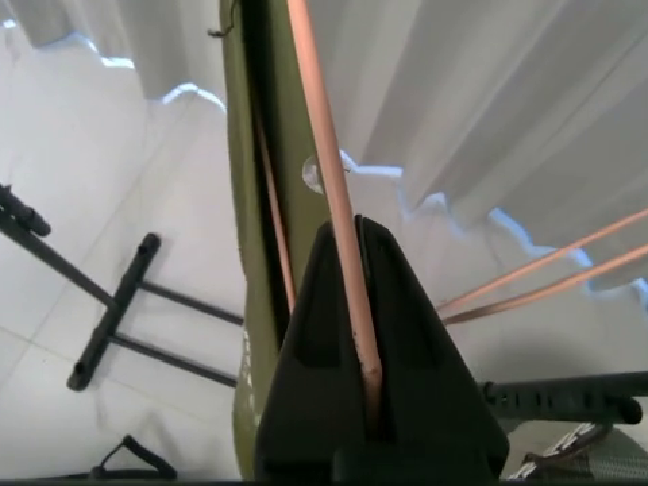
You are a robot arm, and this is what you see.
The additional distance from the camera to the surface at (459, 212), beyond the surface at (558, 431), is 1.8 feet.
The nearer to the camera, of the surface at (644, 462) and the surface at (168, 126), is the surface at (644, 462).
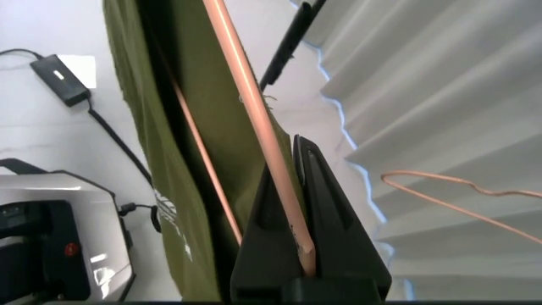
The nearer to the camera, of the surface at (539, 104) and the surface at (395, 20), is the surface at (539, 104).
